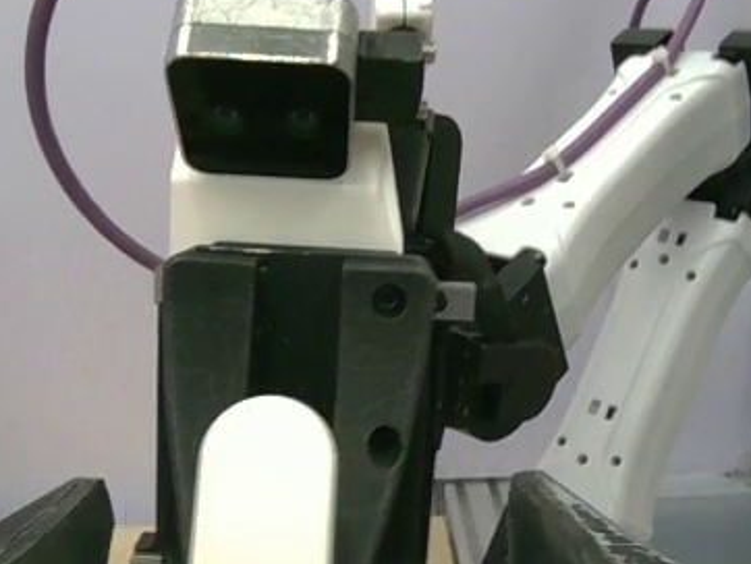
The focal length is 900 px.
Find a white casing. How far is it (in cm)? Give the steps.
Position in the image: (254, 210)
Edges: (172, 191), (398, 187)
Size in pixels = √((398 - 172)² + (191 - 187)²) = 226 px
Physical size ≈ 5.7 cm
Distance = focal length × physical size / size in pixels = 900 × 5.7 / 226 = 22.7 cm
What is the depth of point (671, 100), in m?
0.416
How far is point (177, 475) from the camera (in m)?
0.197
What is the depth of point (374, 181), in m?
0.223
